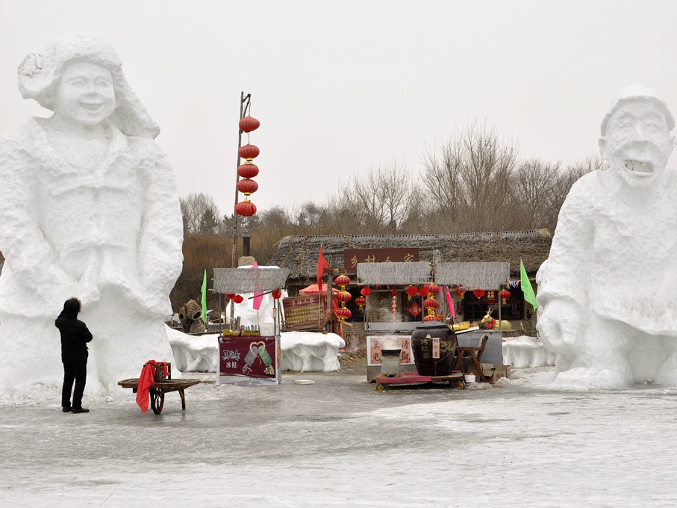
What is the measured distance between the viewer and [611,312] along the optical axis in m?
9.82

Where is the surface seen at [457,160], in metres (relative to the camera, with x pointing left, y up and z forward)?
(-4.41, 3.43, 32.80)

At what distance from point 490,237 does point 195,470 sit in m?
20.0

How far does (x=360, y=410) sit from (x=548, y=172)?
3096cm

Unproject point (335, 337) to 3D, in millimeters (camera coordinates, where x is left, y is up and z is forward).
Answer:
(46, -1301, 13907)

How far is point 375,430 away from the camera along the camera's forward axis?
6.68 metres

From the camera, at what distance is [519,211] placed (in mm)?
33974

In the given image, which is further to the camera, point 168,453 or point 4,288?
point 4,288

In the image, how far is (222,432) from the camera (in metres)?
6.87

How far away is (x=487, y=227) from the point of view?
3132 centimetres

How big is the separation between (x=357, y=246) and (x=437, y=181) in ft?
33.8

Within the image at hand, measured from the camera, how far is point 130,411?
27.7ft

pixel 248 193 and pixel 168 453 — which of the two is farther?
pixel 248 193

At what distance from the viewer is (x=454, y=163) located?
32921 mm

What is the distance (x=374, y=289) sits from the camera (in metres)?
21.4

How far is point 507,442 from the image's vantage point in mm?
5941

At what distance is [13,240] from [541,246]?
687 inches

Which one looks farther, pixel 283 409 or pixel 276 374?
pixel 276 374

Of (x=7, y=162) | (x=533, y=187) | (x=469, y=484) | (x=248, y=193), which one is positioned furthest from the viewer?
(x=533, y=187)

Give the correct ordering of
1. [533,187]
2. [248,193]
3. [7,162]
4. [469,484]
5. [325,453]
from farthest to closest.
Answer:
[533,187] → [248,193] → [7,162] → [325,453] → [469,484]

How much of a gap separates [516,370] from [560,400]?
18.3ft

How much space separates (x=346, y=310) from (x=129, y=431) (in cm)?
1132

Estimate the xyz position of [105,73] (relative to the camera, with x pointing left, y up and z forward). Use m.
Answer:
(2.55, 1.98, 9.76)
